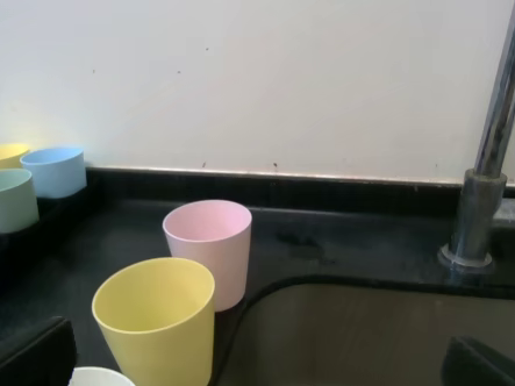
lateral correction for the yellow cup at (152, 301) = Left
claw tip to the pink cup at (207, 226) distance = 10.9 inches
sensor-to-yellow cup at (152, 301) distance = 11.1 inches
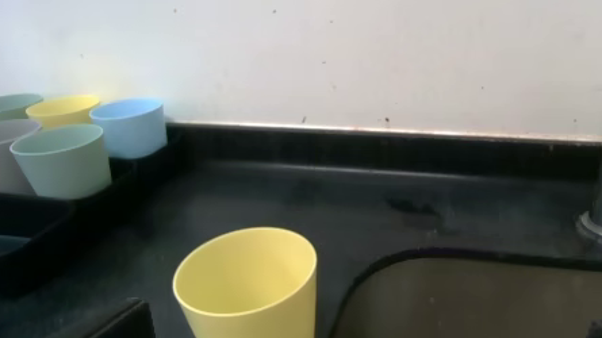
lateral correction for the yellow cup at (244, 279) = Left
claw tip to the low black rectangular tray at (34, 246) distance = 14.5 inches
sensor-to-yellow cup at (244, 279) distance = 11.0 inches
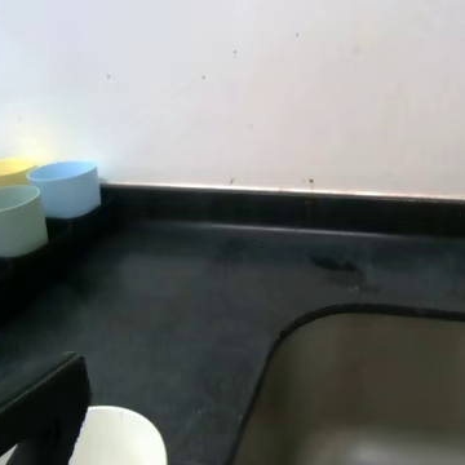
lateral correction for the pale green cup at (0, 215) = Left
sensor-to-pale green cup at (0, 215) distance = 15.6 inches
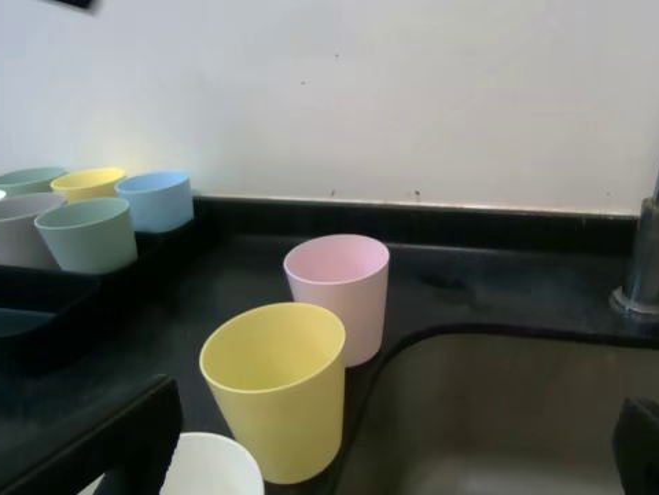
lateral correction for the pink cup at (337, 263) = Left
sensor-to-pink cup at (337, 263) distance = 14.7 inches
